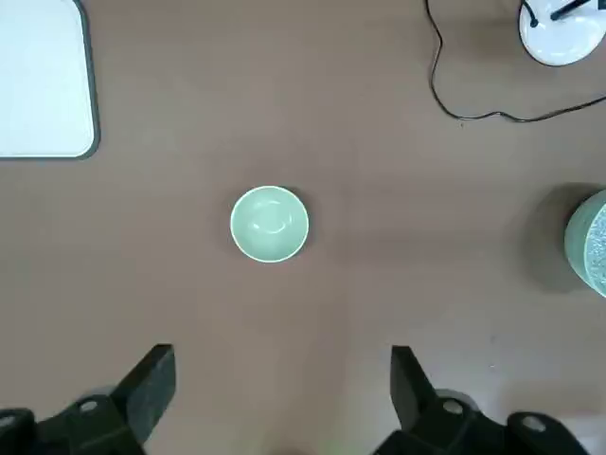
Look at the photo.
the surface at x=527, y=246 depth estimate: 0.647 m
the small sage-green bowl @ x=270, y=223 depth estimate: 0.600 m
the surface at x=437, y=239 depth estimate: 0.637 m
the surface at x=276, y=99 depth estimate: 0.581 m
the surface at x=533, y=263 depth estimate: 0.653 m
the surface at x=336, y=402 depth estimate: 0.692 m
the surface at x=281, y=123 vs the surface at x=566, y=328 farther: the surface at x=566, y=328
